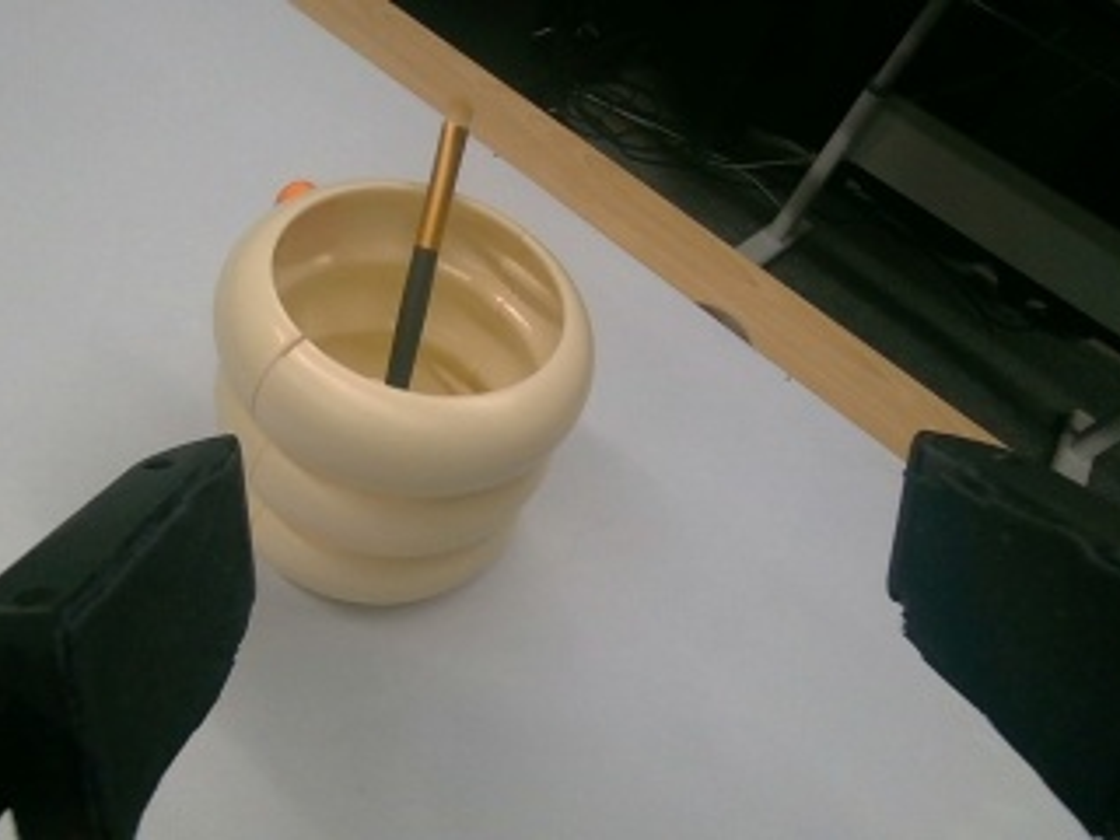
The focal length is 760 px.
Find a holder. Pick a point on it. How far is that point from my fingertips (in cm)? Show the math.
Where the fingertips would meet: pixel (566, 464), depth ≈ 11.2 cm
Holder: pixel (404, 421), depth ≈ 17.7 cm
Ahead = object depth - fingertip depth = 17.7 - 11.2 = 6.5 cm
Right of the fingertips ≈ -3.2 cm
Down from the fingertips ≈ -0.6 cm
Total distance = √(ahead² + right² + down²) = √(6.5² + (-3.2)² + (-0.6)²) = 7.3 cm
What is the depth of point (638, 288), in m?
0.389
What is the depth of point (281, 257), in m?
0.208
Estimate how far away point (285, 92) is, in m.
0.405
